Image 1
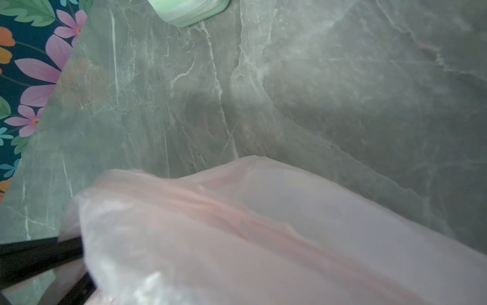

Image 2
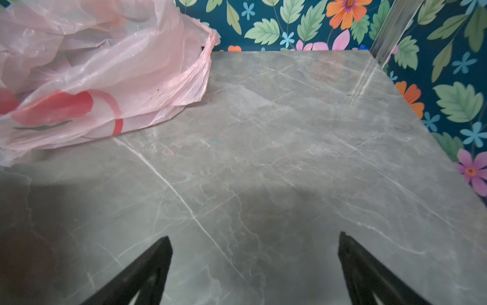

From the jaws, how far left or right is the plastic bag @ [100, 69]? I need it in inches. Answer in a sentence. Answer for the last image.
The arm's lateral step to align the jaws with the plastic bag @ [100, 69] is 6.0in to the left.
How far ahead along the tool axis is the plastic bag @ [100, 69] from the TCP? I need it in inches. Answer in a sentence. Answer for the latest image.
Along the tool axis, the plastic bag @ [100, 69] sits beyond the tool tip by 4.9in.
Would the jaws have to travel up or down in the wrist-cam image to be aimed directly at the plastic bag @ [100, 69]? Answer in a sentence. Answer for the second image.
Seen from the hand camera, aiming at the plastic bag @ [100, 69] calls for a shift up.
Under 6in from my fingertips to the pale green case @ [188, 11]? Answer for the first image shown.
no
